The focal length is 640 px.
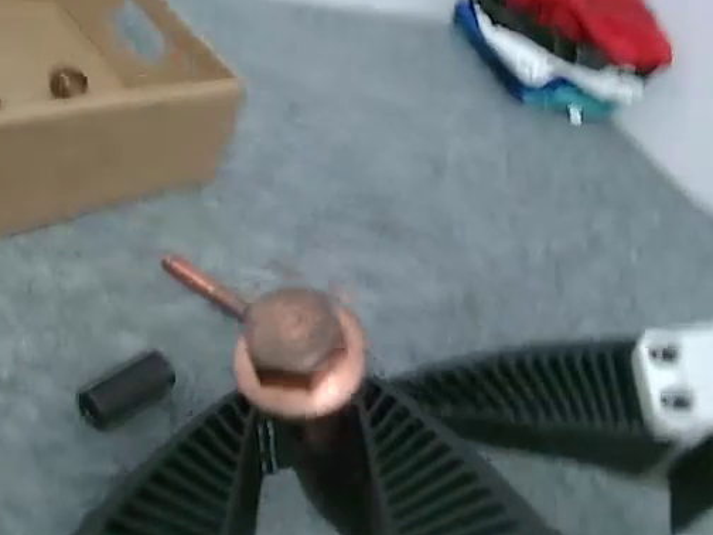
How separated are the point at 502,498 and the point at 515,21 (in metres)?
0.658

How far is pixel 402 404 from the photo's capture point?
4.26 inches

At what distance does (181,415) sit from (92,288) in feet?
0.240

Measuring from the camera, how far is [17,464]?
227 millimetres

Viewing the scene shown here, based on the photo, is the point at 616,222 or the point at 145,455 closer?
the point at 145,455

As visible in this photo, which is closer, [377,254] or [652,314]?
[377,254]

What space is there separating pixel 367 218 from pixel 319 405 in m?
0.309

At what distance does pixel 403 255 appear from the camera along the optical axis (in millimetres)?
398

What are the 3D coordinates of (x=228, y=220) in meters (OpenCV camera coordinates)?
(-0.071, -0.026, 0.353)

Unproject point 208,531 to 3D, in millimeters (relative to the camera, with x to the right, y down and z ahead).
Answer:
(-20, 36, 87)

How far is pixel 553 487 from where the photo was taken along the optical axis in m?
0.328

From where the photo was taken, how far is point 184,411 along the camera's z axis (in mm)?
268

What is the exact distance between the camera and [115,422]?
252 mm

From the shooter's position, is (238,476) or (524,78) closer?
(238,476)

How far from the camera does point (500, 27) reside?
0.666 m

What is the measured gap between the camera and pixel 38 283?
278 mm

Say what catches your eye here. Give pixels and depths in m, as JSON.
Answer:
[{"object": "copper bolt", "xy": [297, 344], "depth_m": 0.100}]

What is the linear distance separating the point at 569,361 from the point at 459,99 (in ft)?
1.581
